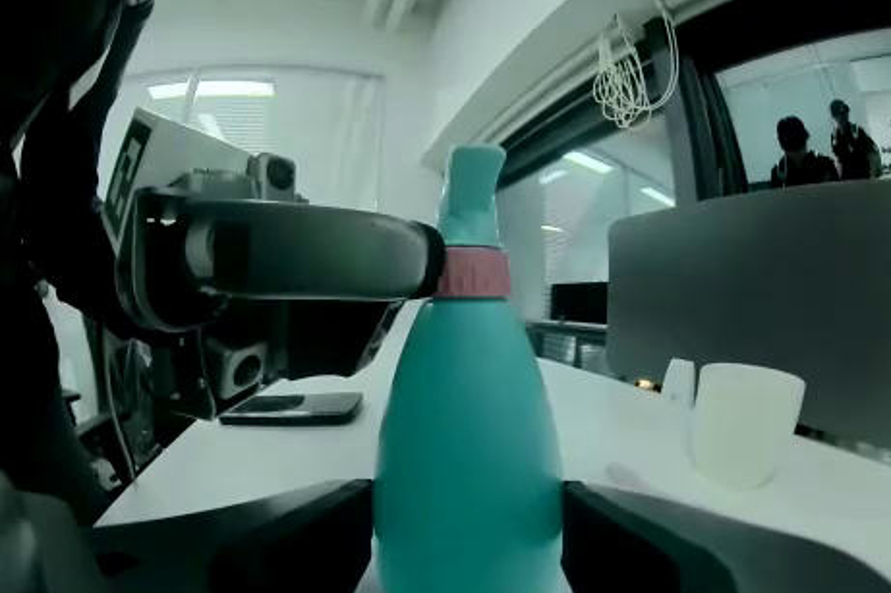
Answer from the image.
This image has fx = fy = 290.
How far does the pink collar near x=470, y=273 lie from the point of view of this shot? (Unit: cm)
8.1 cm from the camera.
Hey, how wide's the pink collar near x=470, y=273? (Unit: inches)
I'd estimate 0.8 in.
